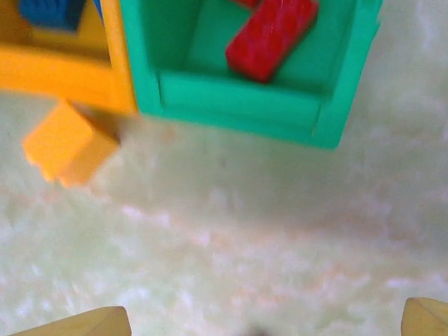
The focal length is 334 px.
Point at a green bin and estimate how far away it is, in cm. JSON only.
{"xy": [239, 102], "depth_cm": 18.6}
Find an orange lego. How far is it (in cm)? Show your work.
Location: (68, 142)
Edges: (43, 175), (90, 122)
Size in the image = √((90 − 43)² + (175 − 122)²) = 71 px
Real size ≈ 4.2 cm
Depth = focal length × real size ÷ size in the image = 334 × 4.2 ÷ 71 = 19.8 cm
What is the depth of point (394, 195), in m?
0.213
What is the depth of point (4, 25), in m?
0.222
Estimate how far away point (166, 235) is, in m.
0.218
